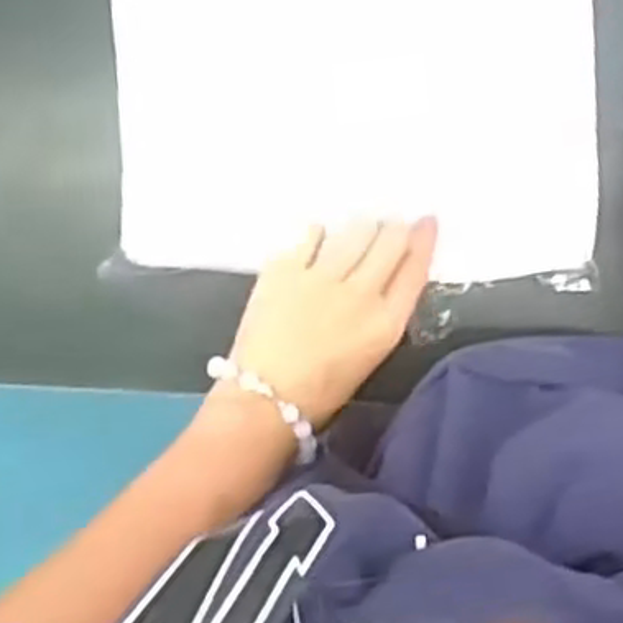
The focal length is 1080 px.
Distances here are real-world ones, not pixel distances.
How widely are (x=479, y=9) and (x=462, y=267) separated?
0.140 m

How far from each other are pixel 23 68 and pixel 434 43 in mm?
221

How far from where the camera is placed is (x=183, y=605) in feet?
0.941

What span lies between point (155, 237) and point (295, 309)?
0.363ft

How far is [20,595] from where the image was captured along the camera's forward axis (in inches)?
16.50

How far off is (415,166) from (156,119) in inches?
5.58

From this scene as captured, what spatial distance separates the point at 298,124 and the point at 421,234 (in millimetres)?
97

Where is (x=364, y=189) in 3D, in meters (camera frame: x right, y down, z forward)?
(0.029, -0.067, 0.589)

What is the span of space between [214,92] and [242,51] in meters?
0.027

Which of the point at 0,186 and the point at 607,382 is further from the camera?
the point at 0,186

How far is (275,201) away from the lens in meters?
0.589

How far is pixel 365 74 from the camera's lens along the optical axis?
22.88 inches

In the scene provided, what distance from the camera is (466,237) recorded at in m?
0.589

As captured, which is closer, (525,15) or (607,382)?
(607,382)

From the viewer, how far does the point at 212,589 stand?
0.293 metres

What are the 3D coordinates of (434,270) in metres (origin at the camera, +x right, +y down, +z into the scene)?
(0.067, -0.022, 0.589)

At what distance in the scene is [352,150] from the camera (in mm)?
588

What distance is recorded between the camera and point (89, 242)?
1.924 ft

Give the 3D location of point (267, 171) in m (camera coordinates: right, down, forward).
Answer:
(-0.024, -0.076, 0.588)

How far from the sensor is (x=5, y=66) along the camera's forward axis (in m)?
0.581
